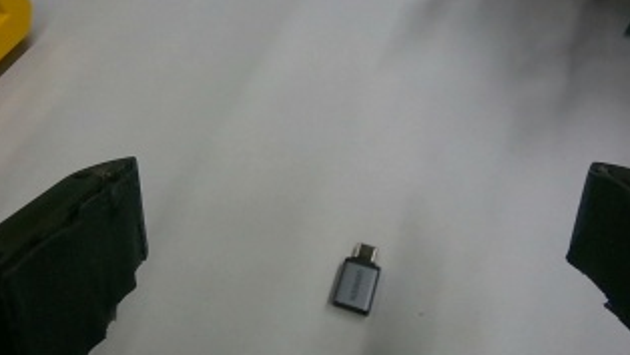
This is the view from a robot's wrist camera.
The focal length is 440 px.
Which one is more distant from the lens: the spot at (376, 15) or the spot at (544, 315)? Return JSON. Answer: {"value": "spot at (376, 15)"}
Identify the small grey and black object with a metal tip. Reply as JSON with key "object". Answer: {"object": "USB adapter"}
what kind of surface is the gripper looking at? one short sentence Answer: It's a plain, smooth, whitish-grey surface with some soft shadows.
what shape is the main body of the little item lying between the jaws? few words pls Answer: roughly rectangular block
